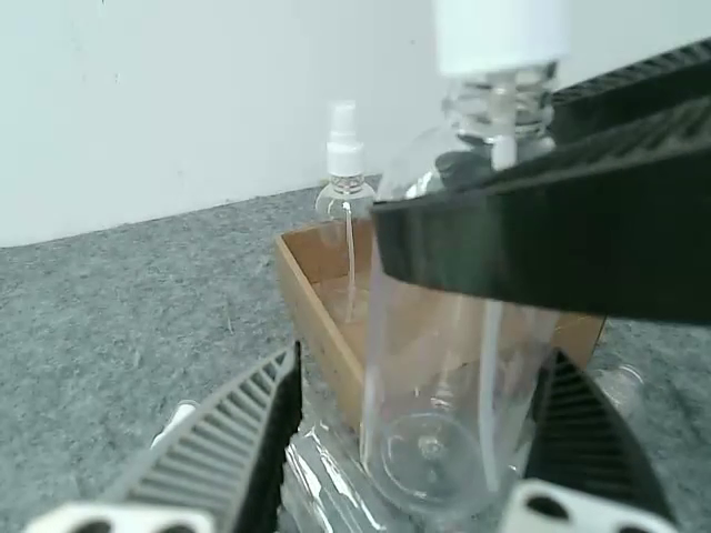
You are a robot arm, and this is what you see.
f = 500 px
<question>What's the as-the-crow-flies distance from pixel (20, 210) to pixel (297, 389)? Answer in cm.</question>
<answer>41.9 cm</answer>
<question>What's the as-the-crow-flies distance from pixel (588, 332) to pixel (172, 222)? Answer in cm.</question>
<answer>36.3 cm</answer>
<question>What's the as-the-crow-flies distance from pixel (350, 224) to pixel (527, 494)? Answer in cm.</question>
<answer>25.3 cm</answer>
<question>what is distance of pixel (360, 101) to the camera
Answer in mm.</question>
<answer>503 mm</answer>
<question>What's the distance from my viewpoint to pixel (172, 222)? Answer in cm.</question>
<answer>47.1 cm</answer>
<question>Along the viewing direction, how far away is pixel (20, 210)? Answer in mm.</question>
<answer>426 mm</answer>
